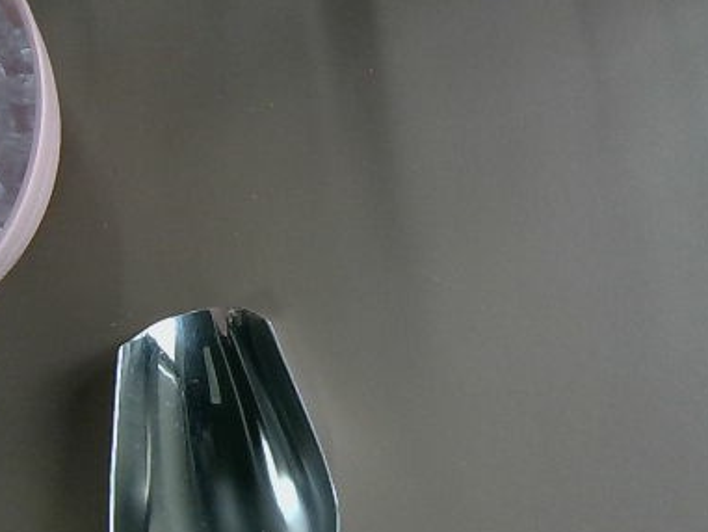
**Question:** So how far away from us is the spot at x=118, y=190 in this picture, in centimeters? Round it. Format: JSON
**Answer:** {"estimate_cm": 42}

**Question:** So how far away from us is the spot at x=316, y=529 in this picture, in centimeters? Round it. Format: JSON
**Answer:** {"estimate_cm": 37}

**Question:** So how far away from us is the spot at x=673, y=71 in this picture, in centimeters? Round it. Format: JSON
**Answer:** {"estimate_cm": 42}

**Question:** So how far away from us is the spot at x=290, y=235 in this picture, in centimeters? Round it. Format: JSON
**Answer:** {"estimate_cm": 41}

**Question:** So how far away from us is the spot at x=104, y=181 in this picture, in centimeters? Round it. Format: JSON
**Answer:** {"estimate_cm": 42}

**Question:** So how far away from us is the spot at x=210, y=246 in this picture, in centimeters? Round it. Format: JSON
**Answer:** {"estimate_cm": 41}

